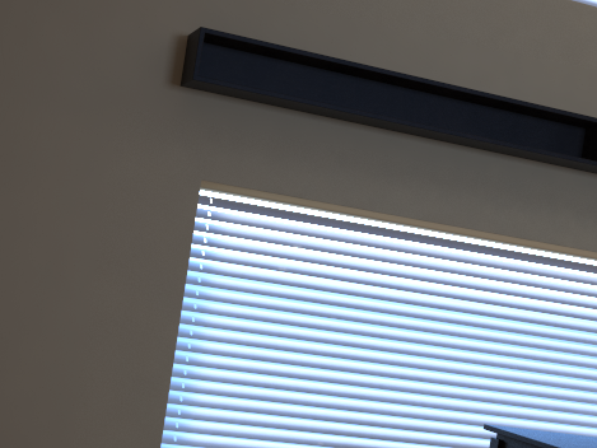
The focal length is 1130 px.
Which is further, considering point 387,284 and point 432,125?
point 387,284

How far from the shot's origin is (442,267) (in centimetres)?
548

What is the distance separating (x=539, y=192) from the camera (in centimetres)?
526

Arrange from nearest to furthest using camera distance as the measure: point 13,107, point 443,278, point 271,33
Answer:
point 13,107 < point 271,33 < point 443,278

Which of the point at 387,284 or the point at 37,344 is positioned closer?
the point at 37,344

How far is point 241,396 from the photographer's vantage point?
201 inches

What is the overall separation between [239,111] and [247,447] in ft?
5.05

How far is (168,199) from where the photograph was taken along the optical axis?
4.66 metres

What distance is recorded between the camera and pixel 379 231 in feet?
17.6

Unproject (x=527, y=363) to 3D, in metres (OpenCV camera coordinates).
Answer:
(1.15, 0.70, 5.66)

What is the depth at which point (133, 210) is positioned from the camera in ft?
15.1

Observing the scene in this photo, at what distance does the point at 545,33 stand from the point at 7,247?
2.63 m

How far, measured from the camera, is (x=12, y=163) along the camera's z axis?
4451mm

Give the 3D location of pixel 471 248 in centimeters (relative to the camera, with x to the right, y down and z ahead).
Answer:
(85, 12, 553)

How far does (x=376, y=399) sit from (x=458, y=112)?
1400 mm

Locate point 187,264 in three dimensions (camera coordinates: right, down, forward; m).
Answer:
(-0.46, 0.17, 4.69)

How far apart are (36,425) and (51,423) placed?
60mm

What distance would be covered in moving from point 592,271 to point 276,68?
2066 millimetres

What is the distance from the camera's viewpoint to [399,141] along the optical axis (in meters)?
5.02

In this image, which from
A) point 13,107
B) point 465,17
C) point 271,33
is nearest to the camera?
point 13,107

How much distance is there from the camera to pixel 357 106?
492 cm

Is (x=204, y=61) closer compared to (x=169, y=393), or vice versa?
(x=204, y=61)

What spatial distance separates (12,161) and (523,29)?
7.85 ft
